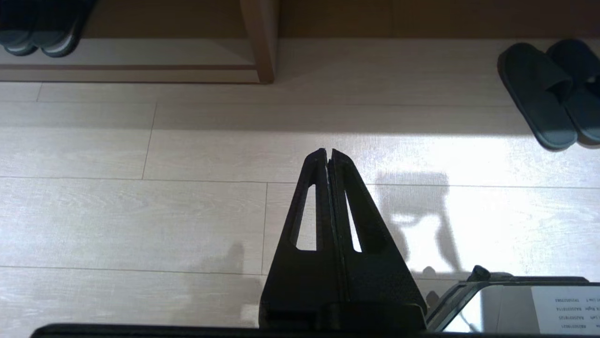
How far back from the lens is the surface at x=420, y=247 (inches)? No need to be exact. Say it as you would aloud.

twenty-five inches

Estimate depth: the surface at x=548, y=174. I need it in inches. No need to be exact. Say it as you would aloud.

twenty-six inches

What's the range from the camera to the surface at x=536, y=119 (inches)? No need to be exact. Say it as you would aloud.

twenty-seven inches

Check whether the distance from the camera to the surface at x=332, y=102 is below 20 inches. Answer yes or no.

no

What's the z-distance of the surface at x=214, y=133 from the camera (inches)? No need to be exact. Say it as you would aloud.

twenty-eight inches

